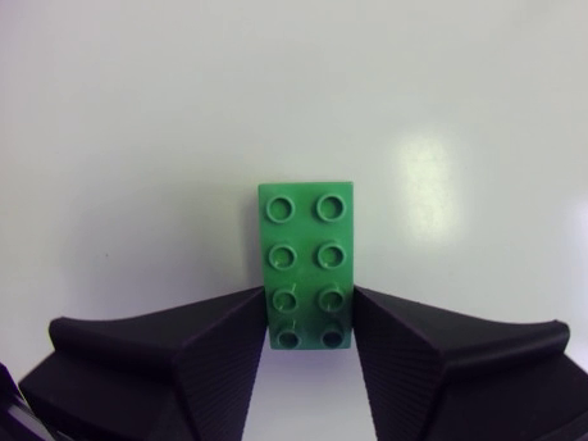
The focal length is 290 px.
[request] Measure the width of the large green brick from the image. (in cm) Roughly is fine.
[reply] 3 cm.
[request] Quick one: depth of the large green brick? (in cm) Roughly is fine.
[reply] 10 cm.
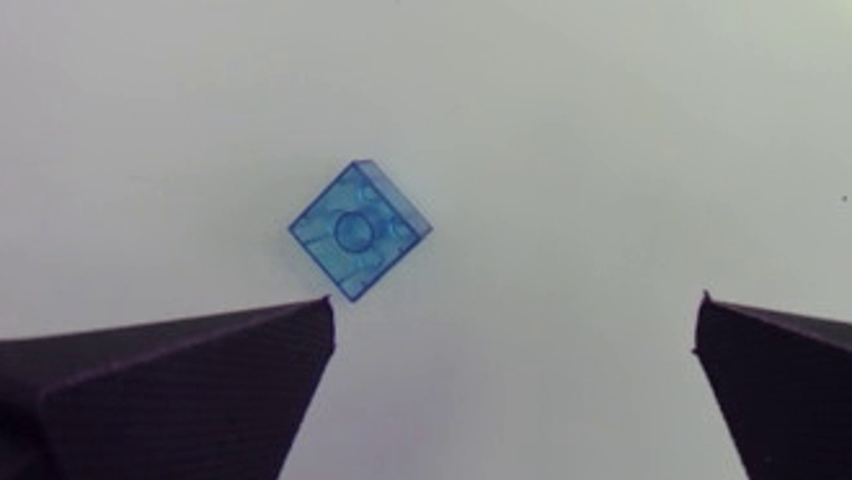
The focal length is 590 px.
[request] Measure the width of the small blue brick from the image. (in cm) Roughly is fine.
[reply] 3 cm.
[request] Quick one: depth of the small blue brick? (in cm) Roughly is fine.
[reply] 17 cm.
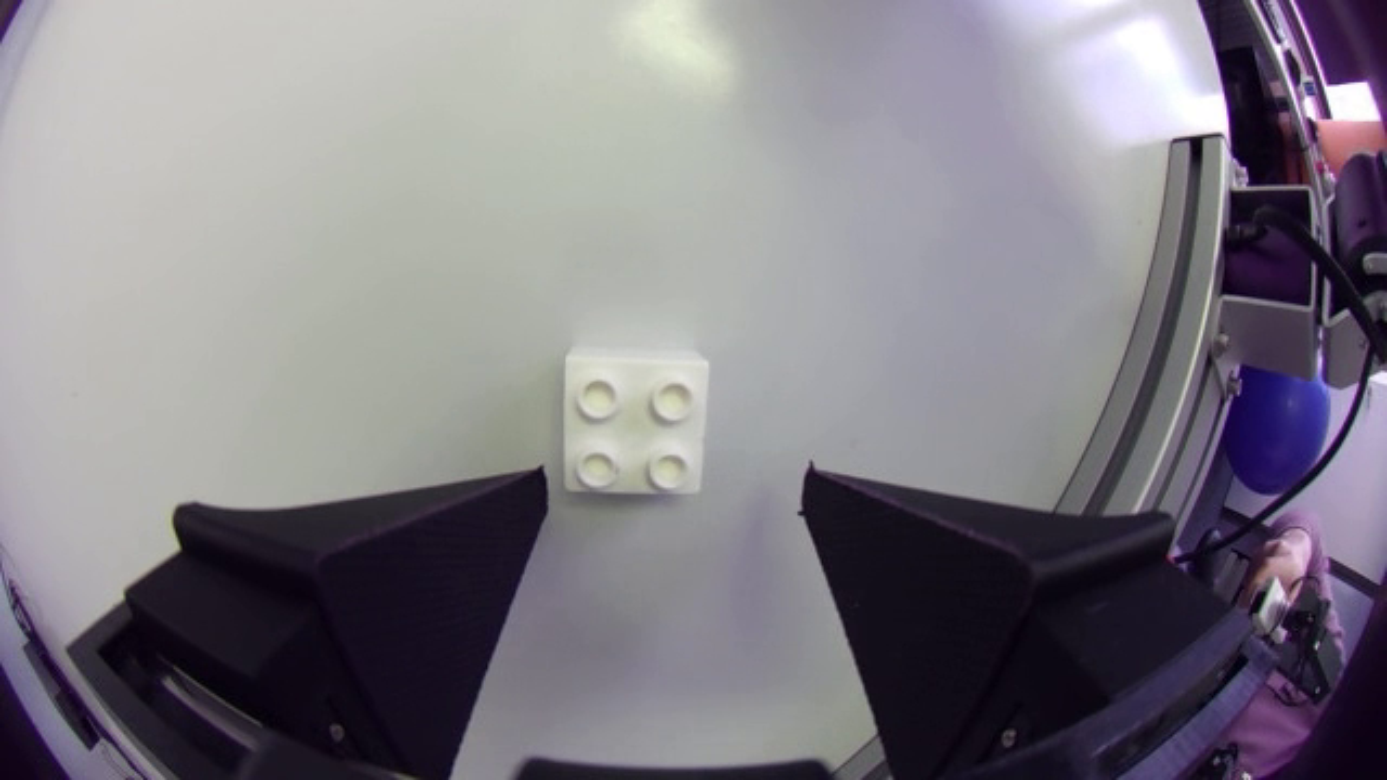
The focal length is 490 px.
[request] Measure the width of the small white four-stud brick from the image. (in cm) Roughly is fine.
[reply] 3 cm.
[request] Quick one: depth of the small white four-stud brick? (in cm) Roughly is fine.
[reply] 12 cm.
